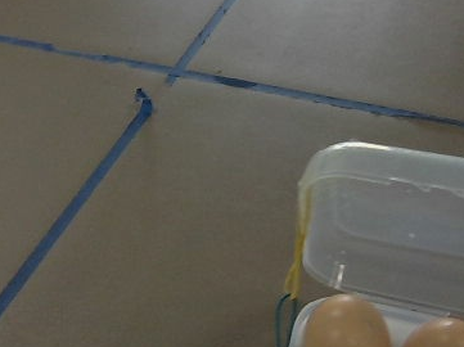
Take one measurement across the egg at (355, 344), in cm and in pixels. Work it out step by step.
Real span ≈ 4.0 cm
Opposite edges: (303, 344), (390, 344)
Span in pixels = 390 - 303 = 87 px
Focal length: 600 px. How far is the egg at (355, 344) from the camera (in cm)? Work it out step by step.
Depth = focal length × real span / span in pixels = 600 × 4.0 / 87 = 27.6 cm
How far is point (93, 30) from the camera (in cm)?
59.9
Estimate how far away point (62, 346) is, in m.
0.346
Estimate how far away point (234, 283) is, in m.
0.371
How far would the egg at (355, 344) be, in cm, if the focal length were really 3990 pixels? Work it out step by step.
Depth = focal length × real span / span in pixels = 3990 × 4.0 / 87 = 183.4 cm
